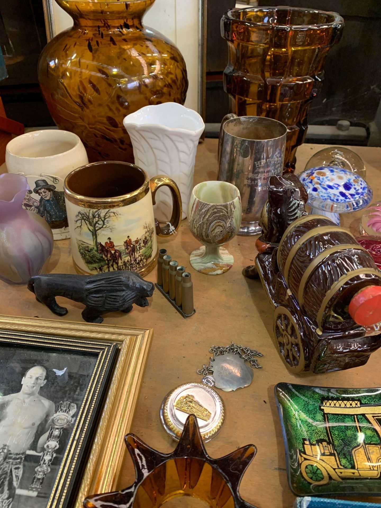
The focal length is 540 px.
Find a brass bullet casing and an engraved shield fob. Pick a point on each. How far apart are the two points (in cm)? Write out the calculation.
Brass bullet casing: pixel (187, 293), depth ≈ 46.4 cm
Engraved shield fob: pixel (231, 372), depth ≈ 43.0 cm
Offset in the image plane ≈ 7.0 cm
Depth offset = 46.4 - 43.0 = 3.4 cm
Straight-line distance = sqrt(offset in the image plane^2 + depth offset^2) = sqrt(7.0^2 + 3.4^2) = 7.8 cm
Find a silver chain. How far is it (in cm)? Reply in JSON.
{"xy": [235, 351], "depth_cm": 44.5}
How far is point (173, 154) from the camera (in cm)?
53.3
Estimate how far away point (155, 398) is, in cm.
41.4
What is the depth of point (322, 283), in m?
0.385
